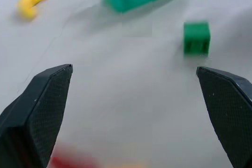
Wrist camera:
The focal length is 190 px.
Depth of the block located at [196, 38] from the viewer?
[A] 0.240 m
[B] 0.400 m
[A]
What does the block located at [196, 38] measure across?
0.032 m.
